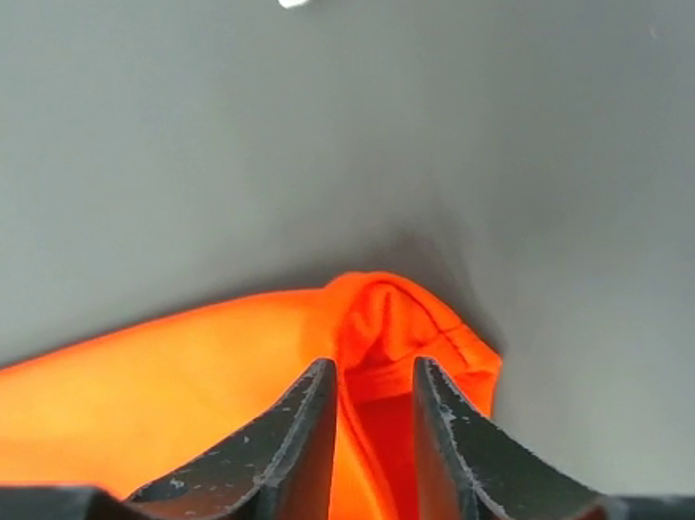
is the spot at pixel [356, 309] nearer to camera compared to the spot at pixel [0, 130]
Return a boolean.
True
